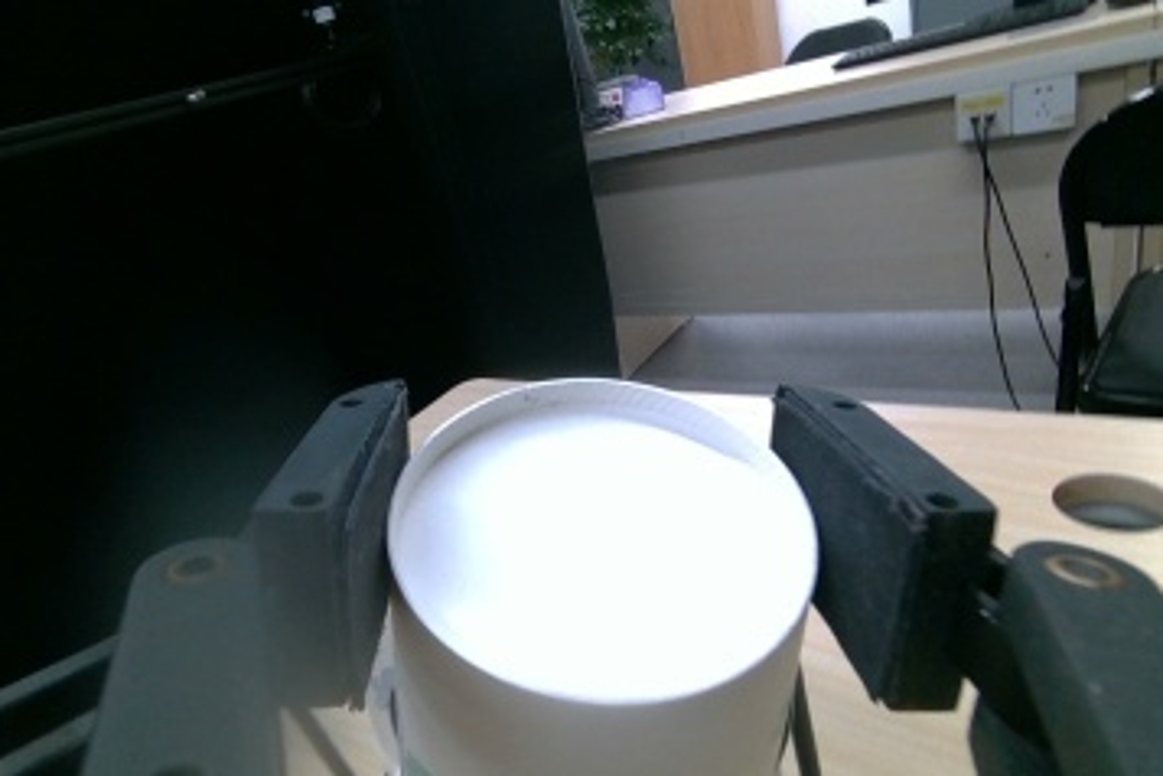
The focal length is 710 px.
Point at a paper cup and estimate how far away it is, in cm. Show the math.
Location: (601, 529)
Edge pixels: (399, 582), (812, 582)
Apparent size = 812 − 399 = 413 px
Physical size ≈ 4.6 cm
Distance from the camera = focal length × physical size ÷ apparent size = 710 × 4.6 ÷ 413 = 7.9 cm
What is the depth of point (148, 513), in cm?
110.9
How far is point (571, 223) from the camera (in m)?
1.403
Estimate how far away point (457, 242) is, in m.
1.404
